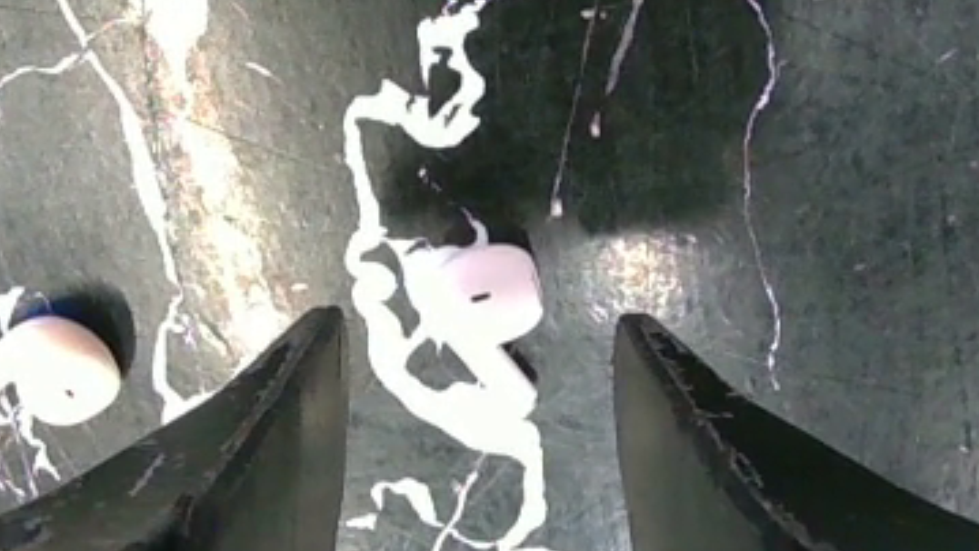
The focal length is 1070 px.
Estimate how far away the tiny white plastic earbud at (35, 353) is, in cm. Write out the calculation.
Physical size ≈ 1.5 cm
Endpoints: (29, 410), (40, 318)
Size in the image = √((40 − 29)² + (410 − 318)²) = 93 px
Distance from the camera = focal length × physical size ÷ size in the image = 1070 × 1.5 ÷ 93 = 17.3 cm
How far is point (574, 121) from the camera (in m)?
0.161
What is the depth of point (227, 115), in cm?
16.2
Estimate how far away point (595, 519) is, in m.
0.190
